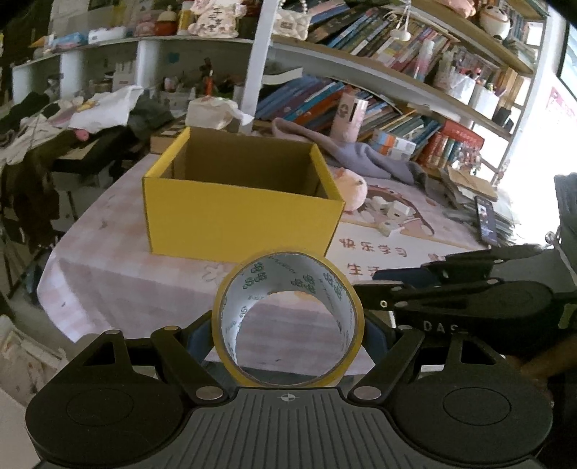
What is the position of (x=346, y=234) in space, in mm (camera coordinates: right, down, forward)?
(102, -27, 483)

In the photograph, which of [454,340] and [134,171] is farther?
[134,171]

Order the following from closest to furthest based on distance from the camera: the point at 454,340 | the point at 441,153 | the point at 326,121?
the point at 454,340
the point at 326,121
the point at 441,153

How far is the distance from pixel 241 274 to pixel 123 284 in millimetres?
260

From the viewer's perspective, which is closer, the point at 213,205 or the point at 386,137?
the point at 213,205

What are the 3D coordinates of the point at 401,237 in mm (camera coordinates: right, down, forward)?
(231, -24, 523)

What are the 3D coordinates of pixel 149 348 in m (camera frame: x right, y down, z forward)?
(-0.050, 0.035, 0.082)

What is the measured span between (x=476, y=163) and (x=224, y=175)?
3.061 feet

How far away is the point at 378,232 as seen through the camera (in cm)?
51.7

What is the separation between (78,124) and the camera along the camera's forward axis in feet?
1.68

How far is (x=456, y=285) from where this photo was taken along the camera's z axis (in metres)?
0.13

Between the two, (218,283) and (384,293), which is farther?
(218,283)

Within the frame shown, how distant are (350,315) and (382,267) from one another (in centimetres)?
33.1

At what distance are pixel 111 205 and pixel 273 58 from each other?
2.676ft

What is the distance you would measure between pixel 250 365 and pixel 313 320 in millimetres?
162

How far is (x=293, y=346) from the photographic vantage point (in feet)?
1.24

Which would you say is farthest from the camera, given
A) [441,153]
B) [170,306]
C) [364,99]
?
[441,153]

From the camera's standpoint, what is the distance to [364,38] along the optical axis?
62.6 centimetres

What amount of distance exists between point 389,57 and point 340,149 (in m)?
0.39

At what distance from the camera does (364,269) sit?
16.43 inches

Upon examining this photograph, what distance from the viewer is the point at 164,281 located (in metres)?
0.31

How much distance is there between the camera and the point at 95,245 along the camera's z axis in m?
0.32

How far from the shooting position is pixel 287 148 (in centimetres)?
46.9
